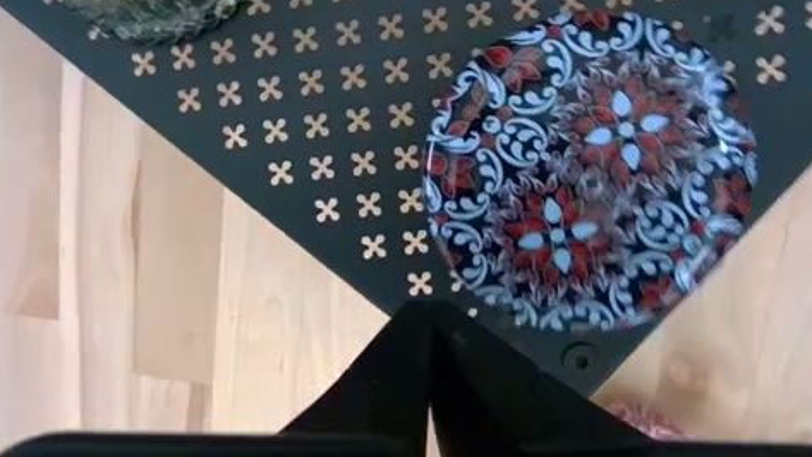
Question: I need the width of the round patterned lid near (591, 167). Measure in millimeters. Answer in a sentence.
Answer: I'd estimate 60 mm.

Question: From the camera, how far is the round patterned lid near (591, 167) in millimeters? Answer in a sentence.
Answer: The depth is 103 mm.

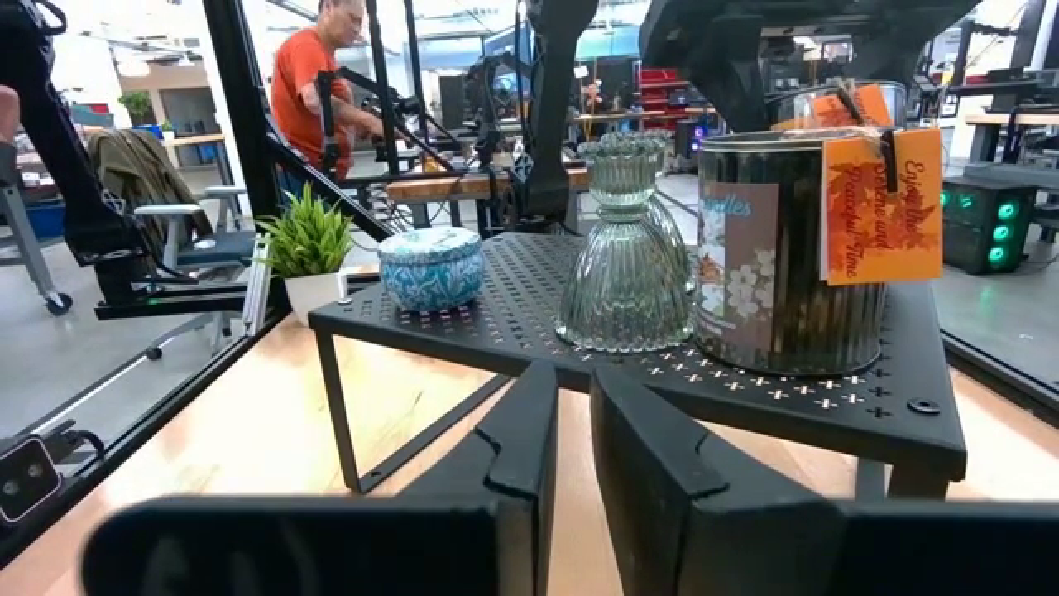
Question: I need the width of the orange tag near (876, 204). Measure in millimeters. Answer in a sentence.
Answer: I'd estimate 38 mm.

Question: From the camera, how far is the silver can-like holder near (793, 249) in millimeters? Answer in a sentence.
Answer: The depth is 195 mm.

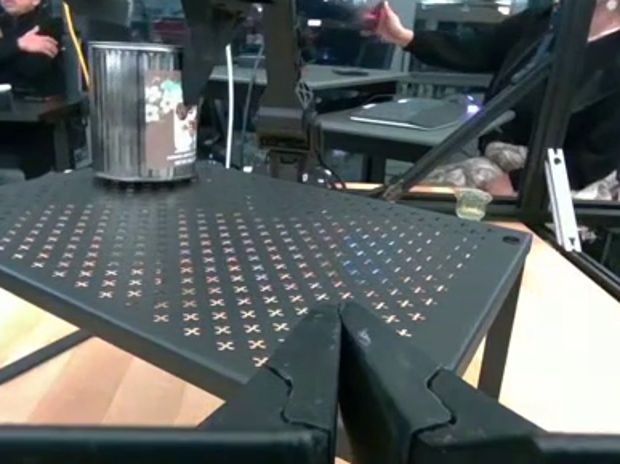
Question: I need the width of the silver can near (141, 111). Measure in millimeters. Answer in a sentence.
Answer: I'd estimate 61 mm.

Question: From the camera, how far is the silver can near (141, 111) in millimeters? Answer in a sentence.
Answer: The depth is 340 mm.

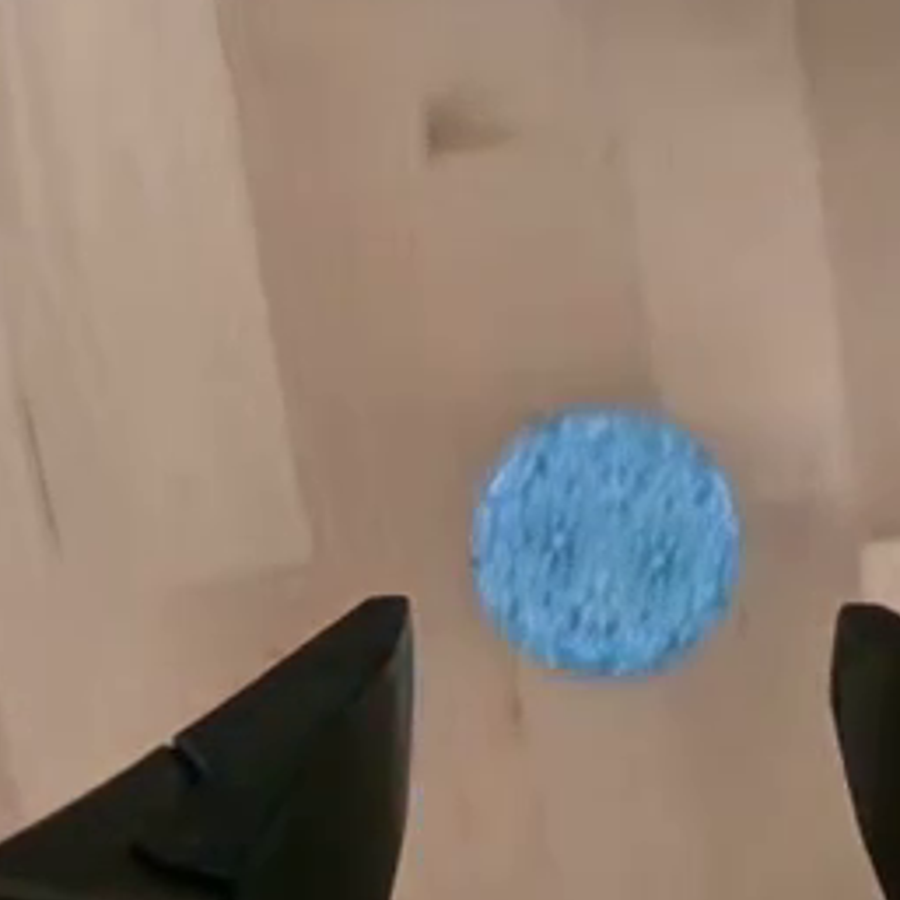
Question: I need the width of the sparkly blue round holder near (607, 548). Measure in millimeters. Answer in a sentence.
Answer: I'd estimate 59 mm.

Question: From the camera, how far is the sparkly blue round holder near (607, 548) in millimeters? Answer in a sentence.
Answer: The depth is 257 mm.

